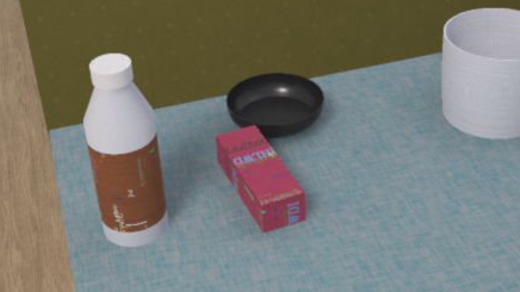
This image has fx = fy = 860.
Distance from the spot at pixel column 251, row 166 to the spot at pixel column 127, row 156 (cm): 12.1 cm
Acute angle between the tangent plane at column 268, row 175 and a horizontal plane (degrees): 0 deg
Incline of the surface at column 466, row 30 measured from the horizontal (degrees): 88 deg
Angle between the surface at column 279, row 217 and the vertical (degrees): 0 deg
